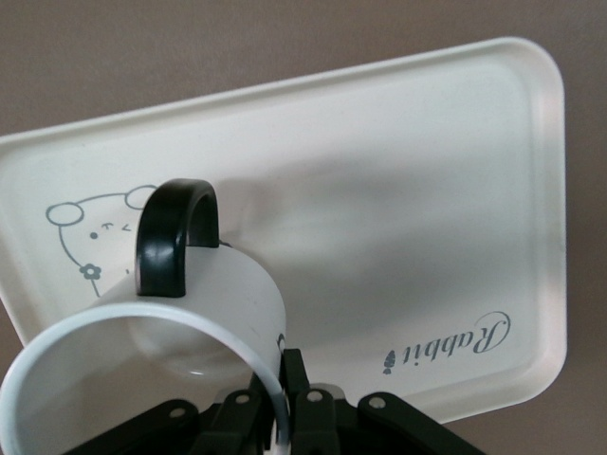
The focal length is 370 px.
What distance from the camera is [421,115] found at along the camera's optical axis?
0.194 m

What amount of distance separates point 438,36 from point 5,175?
0.752ft

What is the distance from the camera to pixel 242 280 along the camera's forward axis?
0.520 feet

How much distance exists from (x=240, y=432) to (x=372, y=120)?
15.6cm

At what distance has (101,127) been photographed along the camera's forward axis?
18.0cm

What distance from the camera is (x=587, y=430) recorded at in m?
0.263

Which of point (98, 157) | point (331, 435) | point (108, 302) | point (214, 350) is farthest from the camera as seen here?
point (214, 350)

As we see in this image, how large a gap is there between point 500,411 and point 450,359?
0.200ft

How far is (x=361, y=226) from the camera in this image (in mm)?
207

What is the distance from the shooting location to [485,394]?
242 mm

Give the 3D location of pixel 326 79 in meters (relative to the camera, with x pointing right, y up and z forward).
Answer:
(0.010, 0.077, 0.184)

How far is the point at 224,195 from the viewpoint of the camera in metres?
0.195

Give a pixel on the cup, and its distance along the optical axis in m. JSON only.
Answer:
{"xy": [162, 360], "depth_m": 0.200}

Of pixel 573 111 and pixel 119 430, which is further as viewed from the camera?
pixel 573 111

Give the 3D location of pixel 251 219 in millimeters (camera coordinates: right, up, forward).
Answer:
(-30, 7, 199)

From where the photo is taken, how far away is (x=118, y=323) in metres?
0.179

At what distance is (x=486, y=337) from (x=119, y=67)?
261mm

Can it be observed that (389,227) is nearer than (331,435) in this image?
No
